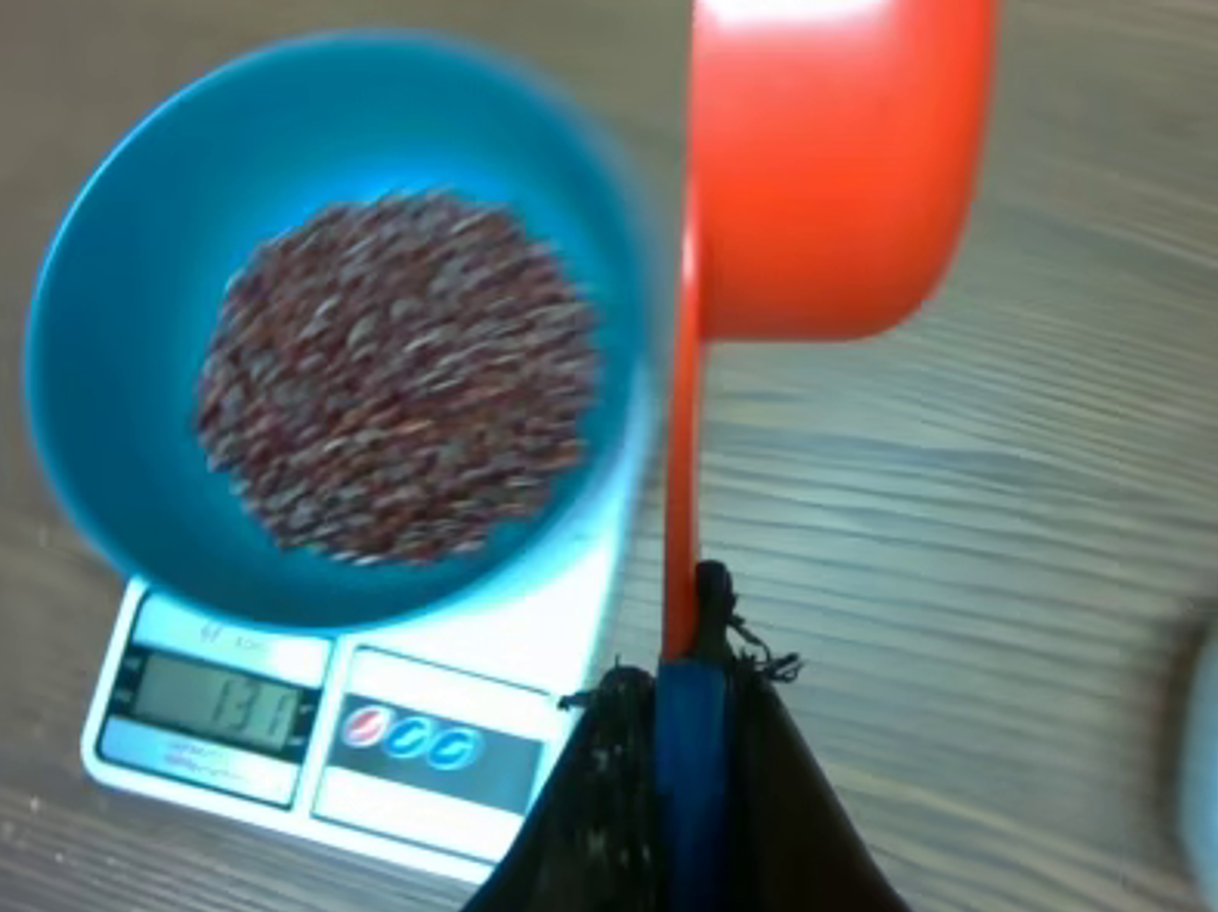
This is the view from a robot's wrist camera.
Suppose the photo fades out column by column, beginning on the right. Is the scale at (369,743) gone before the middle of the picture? no
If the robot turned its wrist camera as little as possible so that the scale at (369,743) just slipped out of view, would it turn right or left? right
